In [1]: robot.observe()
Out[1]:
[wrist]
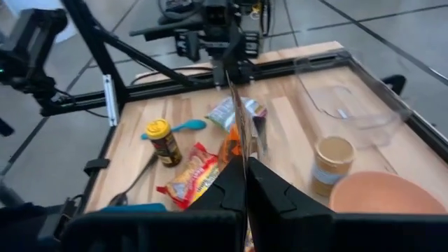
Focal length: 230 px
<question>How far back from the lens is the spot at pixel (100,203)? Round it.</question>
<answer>48 centimetres</answer>
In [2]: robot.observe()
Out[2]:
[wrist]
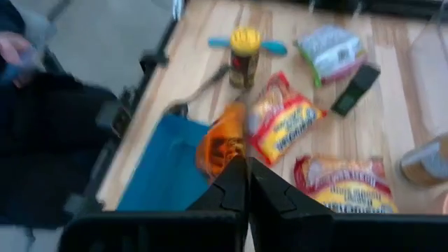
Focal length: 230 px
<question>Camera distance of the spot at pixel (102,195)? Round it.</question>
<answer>35 centimetres</answer>
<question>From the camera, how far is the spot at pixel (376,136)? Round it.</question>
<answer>40 centimetres</answer>
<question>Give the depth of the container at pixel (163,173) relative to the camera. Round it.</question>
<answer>36 centimetres</answer>
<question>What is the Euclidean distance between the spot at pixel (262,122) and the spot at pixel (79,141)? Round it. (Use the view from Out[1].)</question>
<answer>198 centimetres</answer>
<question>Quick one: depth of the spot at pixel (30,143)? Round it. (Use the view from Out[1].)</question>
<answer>201 centimetres</answer>
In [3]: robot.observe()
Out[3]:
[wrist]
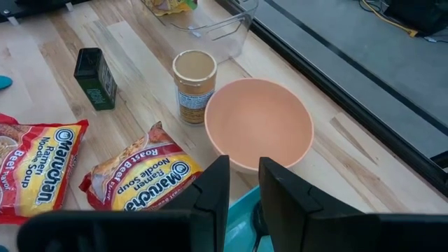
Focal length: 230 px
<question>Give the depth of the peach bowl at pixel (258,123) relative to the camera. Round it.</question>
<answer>37 centimetres</answer>
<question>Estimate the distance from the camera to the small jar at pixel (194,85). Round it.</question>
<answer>29 centimetres</answer>
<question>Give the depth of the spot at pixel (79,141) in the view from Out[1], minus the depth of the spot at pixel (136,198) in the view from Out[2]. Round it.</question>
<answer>162 centimetres</answer>
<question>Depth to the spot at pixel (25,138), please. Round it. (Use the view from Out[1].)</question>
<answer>206 centimetres</answer>
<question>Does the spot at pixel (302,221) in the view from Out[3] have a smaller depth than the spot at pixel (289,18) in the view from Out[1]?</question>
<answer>Yes</answer>
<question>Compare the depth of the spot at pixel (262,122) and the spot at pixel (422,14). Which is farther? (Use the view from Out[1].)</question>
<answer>The spot at pixel (422,14)</answer>
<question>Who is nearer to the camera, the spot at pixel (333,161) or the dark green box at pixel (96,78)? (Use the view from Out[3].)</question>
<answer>The dark green box at pixel (96,78)</answer>
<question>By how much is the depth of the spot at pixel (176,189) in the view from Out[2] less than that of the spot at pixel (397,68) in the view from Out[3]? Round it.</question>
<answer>154 centimetres</answer>
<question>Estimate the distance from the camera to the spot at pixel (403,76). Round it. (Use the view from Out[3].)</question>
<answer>185 centimetres</answer>
